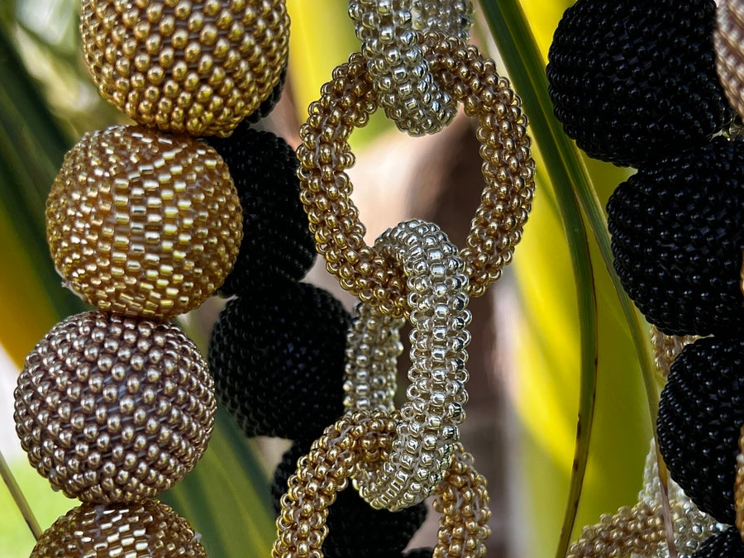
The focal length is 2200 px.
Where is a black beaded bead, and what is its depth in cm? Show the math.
Position in the image: (690, 234)
Opposite edges: (660, 327), (720, 140)
Span in pixels = sqrt((720 - 660)**2 + (327 - 140)**2) = 196 px
Actual span ~ 2.2 cm
Distance from the camera = focal length * actual span / span in pixels = 2200 * 2.2 / 196 = 24.7 cm
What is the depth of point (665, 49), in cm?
24.9
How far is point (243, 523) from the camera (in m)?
0.304
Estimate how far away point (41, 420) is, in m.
0.245
